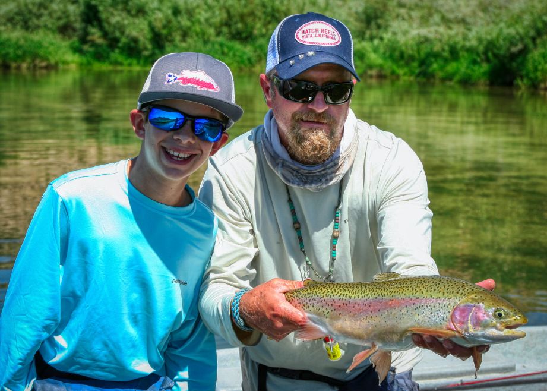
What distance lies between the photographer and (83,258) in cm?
278

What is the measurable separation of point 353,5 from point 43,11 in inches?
917

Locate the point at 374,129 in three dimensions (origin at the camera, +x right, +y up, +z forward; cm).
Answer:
(49, 32, 350)

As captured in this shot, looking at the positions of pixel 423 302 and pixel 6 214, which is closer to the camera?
pixel 423 302

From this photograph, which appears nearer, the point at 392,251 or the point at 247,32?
the point at 392,251

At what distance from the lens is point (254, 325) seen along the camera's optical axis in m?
2.79

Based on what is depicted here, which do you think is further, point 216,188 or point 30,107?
point 30,107

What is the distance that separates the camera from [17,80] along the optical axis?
3272 centimetres

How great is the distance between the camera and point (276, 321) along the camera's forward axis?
2.70 metres

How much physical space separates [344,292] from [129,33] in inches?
1840

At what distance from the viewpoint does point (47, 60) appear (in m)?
44.0

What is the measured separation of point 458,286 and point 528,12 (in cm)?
3592

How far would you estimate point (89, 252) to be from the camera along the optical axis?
9.10 ft

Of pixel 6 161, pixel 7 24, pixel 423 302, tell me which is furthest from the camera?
pixel 7 24

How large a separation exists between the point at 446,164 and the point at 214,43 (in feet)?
105

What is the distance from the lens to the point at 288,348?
3.24 metres

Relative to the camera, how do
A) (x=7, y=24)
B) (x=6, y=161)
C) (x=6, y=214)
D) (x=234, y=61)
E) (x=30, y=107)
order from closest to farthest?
1. (x=6, y=214)
2. (x=6, y=161)
3. (x=30, y=107)
4. (x=234, y=61)
5. (x=7, y=24)

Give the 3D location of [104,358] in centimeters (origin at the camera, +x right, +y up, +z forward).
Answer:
(-66, -64, 280)

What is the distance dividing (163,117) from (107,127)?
16181mm

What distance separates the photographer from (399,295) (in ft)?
8.59

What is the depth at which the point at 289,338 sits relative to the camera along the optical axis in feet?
10.5

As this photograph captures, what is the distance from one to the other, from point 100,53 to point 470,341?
48812 mm

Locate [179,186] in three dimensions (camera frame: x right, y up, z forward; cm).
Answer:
(-38, 4, 292)
